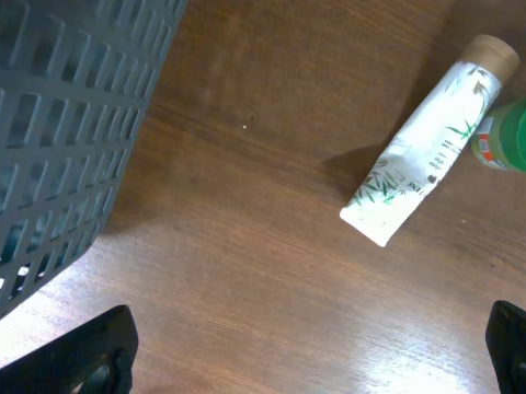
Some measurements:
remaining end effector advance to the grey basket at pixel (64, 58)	120 mm.
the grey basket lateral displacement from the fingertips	126 mm to the left.
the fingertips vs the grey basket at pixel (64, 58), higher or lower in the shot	Lower.
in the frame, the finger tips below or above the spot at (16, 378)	Above.
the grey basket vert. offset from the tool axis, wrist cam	57 mm up.
